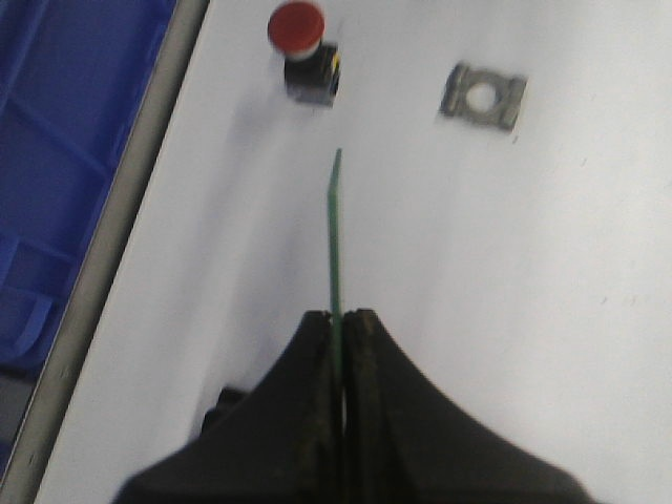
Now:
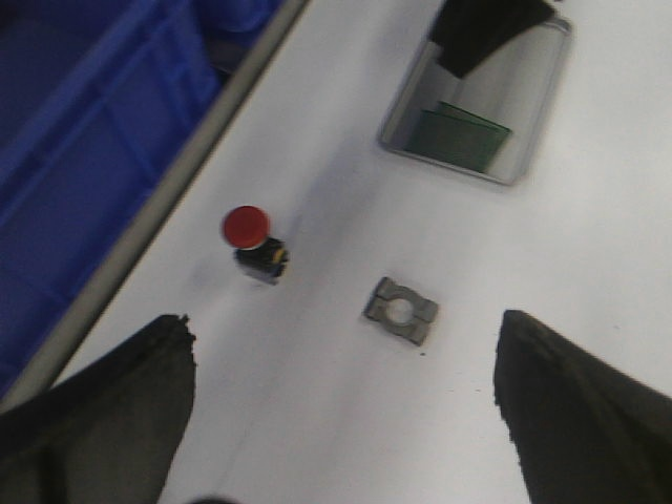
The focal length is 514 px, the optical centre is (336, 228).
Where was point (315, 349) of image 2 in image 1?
[395, 159]
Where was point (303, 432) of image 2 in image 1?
[403, 242]
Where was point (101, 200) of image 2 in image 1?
[117, 35]
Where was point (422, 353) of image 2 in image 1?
[514, 138]
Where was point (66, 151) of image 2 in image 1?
out of view
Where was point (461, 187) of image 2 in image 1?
out of view
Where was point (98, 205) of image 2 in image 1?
[115, 42]
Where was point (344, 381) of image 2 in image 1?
[435, 185]
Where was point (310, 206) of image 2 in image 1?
[349, 9]
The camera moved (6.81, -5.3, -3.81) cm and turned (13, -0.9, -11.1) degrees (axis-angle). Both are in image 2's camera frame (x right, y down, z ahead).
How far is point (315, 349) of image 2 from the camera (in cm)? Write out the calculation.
In image 1: (395, 159)
Lens distortion: small
Corrected for the turn = (395, 159) rotated by (-13, 0.9, 11.1) degrees = (404, 289)
Parallax in x = 404 - 315 = 89 px
Pixels from centre = 404 - 336 = 68 px
Depth = (focal length · move right - pixels from centre · move ahead) / parallax = (514 · 6.81 - 68 · (-3.81)) / 89 = (3500.34 - (-259.08)) / 89 = 3759.42 / 89 = 42.2 cm
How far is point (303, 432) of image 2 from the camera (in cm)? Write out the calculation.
In image 1: (403, 242)
Lens distortion: small
Corrected for the turn = (403, 242) rotated by (-13, 0.9, 11.1) degrees = (398, 375)
Parallax in x = 398 - 303 = 95 px
Pixels from centre = 398 - 336 = 62 px
Depth = (focal length · move right - pixels from centre · move ahead) / parallax = (514 · 6.81 - 62 · (-3.81)) / 95 = (3500.34 - (-236.22)) / 95 = 3736.56 / 95 = 39.3 cm
